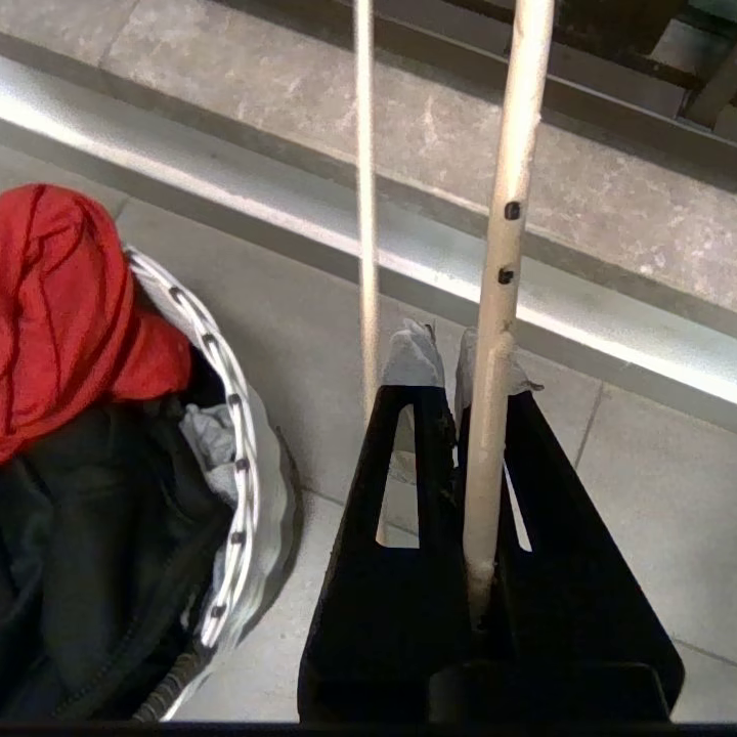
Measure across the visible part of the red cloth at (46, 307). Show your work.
True span ~ 13.2 cm
Opposite edges: (9, 190), (80, 410)
Span in the image = sqrt((80 - 9)**2 + (410 - 190)**2) = 231 px
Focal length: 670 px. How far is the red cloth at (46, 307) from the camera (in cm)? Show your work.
Distance = focal length * true span / span in the image = 670 * 13.2 / 231 = 38.3 cm
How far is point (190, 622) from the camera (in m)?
0.366
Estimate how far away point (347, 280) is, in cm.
78.5
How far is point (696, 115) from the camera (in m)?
0.444
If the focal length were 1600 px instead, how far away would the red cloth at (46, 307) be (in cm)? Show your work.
Distance = focal length * true span / span in the image = 1600 * 13.2 / 231 = 91.4 cm
